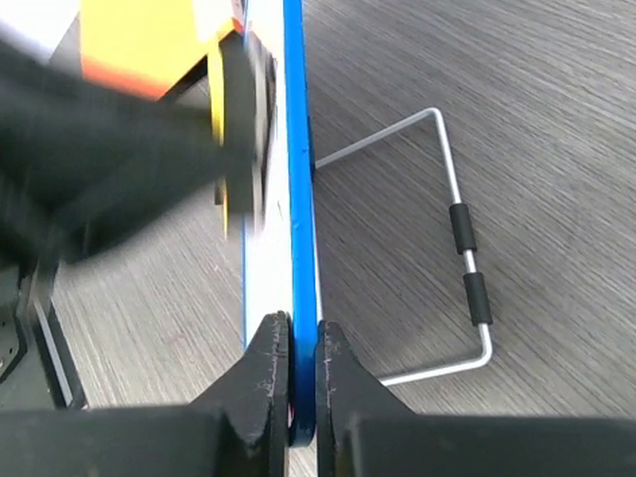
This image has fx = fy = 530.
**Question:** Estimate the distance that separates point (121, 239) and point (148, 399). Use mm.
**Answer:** 234 millimetres.

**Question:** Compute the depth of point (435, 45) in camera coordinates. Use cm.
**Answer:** 33.3 centimetres.

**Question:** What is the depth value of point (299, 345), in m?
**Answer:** 0.124 metres.

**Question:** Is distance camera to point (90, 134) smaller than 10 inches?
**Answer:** Yes.

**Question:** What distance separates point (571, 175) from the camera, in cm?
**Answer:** 26.3 centimetres.

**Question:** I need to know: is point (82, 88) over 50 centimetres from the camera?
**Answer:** No.

